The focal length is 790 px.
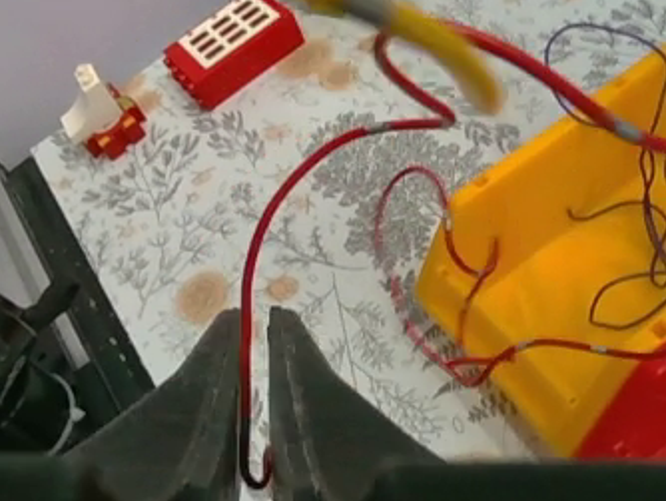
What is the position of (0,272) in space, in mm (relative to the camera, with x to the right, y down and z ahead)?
(-259, 17, 592)

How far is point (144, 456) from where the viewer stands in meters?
0.078

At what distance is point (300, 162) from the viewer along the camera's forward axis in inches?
21.93

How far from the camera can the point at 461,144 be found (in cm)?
52.3

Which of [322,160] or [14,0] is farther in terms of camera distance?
[14,0]

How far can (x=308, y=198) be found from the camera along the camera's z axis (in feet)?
1.755

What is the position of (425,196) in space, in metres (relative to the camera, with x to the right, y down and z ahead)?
(0.058, -0.034, 0.506)

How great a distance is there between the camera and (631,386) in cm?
33.1

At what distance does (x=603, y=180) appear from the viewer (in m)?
0.441

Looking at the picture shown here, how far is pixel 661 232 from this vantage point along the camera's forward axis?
441 millimetres

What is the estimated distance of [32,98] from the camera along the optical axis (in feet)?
2.273

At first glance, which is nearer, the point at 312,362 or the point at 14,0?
the point at 312,362

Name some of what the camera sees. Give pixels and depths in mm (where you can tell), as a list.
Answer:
- red strand (258, 238)
- yellow bin (513, 338): 385 mm
- red block (234, 48): 603 mm
- cables (651, 206)

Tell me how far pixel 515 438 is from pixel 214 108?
1.156ft

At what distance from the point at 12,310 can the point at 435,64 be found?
1.111 feet

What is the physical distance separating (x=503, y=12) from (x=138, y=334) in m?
0.349

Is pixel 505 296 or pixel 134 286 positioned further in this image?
pixel 134 286

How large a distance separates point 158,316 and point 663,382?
311 millimetres
